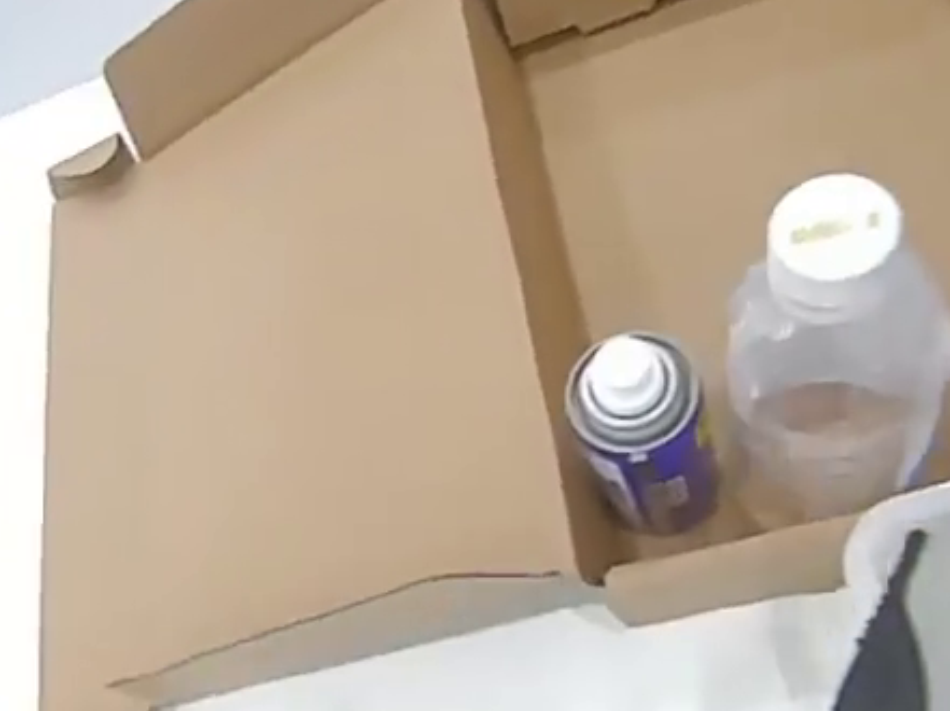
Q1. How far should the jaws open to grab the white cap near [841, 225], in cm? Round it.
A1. 3 cm

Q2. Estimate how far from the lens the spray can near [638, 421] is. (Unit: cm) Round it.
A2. 33 cm

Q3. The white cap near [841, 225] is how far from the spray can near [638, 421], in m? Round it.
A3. 0.11 m

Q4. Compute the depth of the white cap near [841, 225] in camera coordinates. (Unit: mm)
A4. 239 mm

